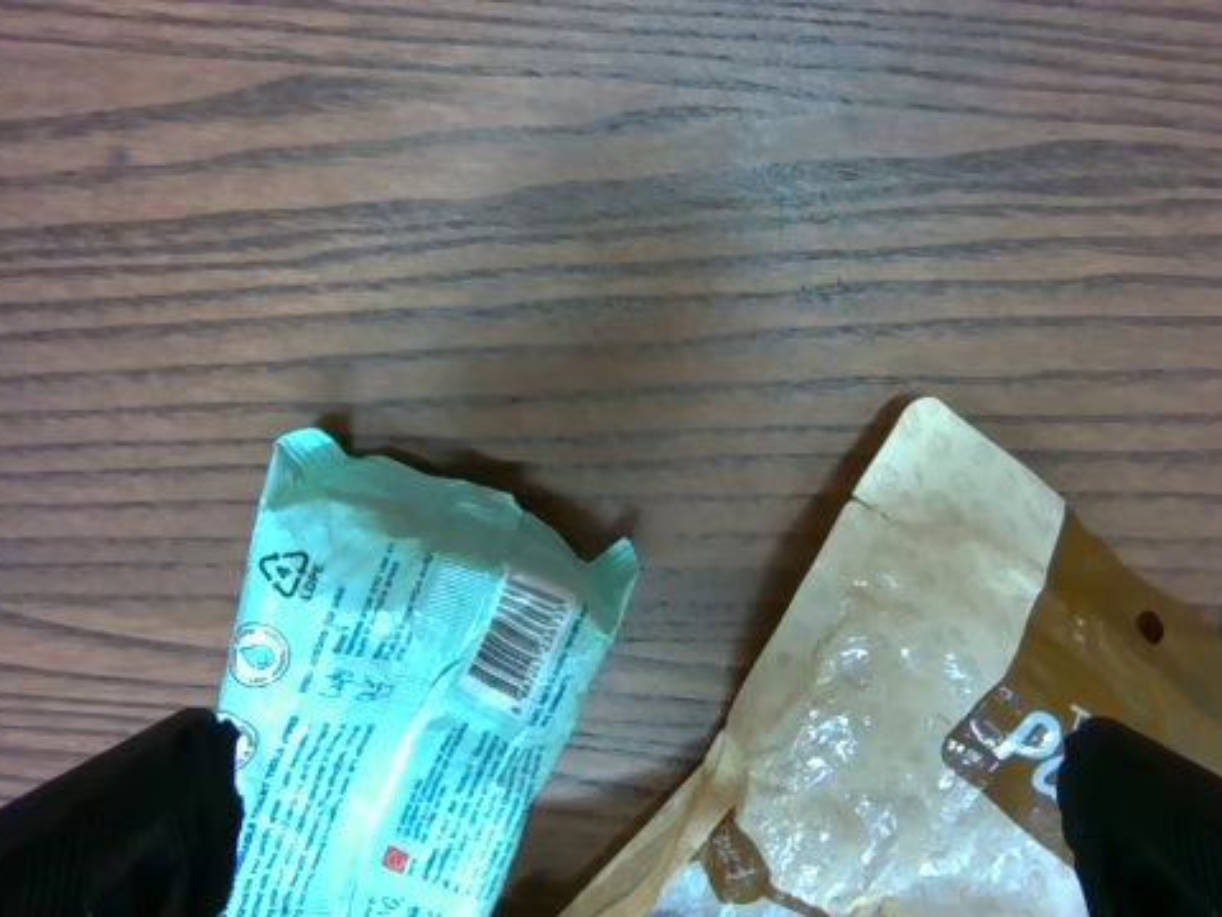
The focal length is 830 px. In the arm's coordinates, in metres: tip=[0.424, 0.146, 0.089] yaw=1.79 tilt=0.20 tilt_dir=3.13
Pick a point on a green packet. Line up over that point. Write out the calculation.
Green packet: at (428, 615)
Going straight down, the gripper lands at: (650, 515)
Error right in the picture ~ -0.045 m
Error up in the picture ~ -0.015 m
Picture right, in the arm's axes = (cos(yaw), sin(yaw)) = (cos(1.79), sin(1.79)) = (-0.217, 0.976)
Picture up, in the arm's axes = (-sin(yaw), cos(yaw)) = (-0.976, -0.217)
Move = error right * picture right + error up * picture up = -0.045 * (-0.217, 0.976) + (-0.015) * (-0.976, -0.217) = (0.024, -0.041) m
New position = tip + move = (0.424, 0.146) + (0.024, -0.041) = (0.448, 0.105) m
Length of the move = sqrt(0.024**2 + (-0.041)**2) = 0.048 m
Lined up before the move (within 0.02 m)? 0.048 >= 0.02, so no
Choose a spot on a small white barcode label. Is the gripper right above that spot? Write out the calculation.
Small white barcode label: at (535, 607)
Going straight down, the gripper lands at: (650, 515)
Error right in the picture ~ -0.024 m
Error up in the picture ~ -0.013 m
Picture right, in the arm's axes = (cos(yaw), sin(yaw)) = (cos(1.79), sin(1.79)) = (-0.217, 0.976)
Picture up, in the arm's axes = (-sin(yaw), cos(yaw)) = (-0.976, -0.217)
Move = error right * picture right + error up * picture up = -0.024 * (-0.217, 0.976) + (-0.013) * (-0.976, -0.217) = (0.018, -0.021) m
New position = tip + move = (0.424, 0.146) + (0.018, -0.021) = (0.442, 0.125) m
Length of the move = sqrt(0.018**2 + (-0.021)**2) = 0.028 m
Lined up (within 0.02 m)? 0.028 >= 0.02, so no
